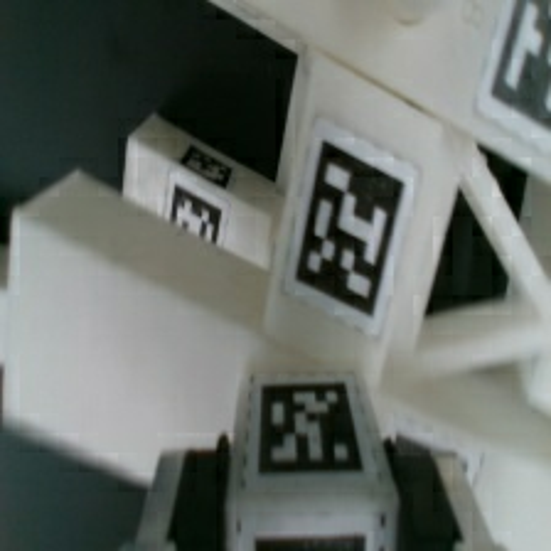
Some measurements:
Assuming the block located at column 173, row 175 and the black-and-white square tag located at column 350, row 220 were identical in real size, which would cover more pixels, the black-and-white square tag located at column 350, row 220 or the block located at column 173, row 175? the black-and-white square tag
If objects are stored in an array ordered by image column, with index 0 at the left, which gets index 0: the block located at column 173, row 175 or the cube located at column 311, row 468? the block
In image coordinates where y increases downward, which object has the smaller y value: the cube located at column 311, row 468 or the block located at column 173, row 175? the block
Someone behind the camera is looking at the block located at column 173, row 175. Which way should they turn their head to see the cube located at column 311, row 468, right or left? right
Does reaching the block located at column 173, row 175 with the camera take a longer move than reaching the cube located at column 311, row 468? yes
